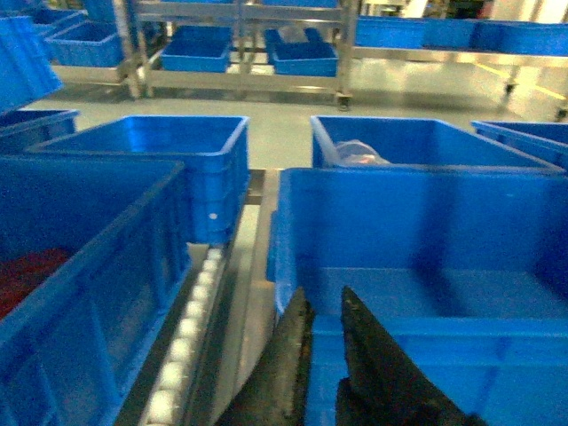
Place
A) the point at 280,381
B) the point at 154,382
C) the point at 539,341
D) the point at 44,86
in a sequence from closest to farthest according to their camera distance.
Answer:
the point at 280,381 < the point at 539,341 < the point at 154,382 < the point at 44,86

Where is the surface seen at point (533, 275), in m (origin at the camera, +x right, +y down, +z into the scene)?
(0.376, 0.088, 0.556)

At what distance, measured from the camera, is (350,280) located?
0.54 meters

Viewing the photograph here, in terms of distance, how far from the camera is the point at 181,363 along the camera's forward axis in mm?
390

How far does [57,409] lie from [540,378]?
31.7 cm

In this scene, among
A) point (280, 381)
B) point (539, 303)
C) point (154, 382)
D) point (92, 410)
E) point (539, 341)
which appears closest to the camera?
point (280, 381)

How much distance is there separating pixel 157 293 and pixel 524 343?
0.38 meters

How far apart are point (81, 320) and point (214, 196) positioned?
1.085 feet

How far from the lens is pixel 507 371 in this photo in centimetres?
22.0

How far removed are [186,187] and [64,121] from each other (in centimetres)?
51.4

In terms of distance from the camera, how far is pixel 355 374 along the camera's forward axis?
0.08 meters

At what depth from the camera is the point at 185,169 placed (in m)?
0.55

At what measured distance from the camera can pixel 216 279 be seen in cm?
54.8

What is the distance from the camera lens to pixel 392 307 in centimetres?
49.2

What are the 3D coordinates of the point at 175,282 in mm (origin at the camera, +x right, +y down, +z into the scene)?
(-162, 86, 489)

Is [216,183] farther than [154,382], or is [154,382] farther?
[216,183]

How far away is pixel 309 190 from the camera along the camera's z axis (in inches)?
19.73

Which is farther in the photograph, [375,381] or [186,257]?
[186,257]

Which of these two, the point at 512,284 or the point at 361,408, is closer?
the point at 361,408

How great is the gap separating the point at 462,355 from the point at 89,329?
0.887 ft

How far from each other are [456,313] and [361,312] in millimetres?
457

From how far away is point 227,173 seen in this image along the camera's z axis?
23.29 inches

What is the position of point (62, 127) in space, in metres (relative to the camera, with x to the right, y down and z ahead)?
(-0.545, -0.219, 0.836)
